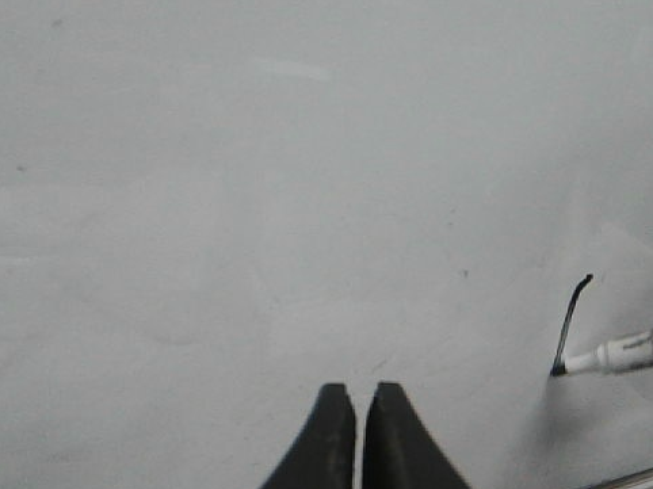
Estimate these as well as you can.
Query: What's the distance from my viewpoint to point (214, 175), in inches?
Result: Approximately 7.3 inches.
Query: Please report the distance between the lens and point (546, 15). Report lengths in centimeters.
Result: Roughly 21.6 centimeters from the viewpoint.
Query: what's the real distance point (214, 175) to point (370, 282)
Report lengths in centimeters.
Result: Close to 6.7 centimeters.
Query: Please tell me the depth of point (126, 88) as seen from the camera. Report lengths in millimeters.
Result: About 167 millimeters from the camera.
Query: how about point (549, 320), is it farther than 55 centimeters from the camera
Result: nope
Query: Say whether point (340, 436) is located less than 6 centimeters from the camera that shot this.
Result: nope
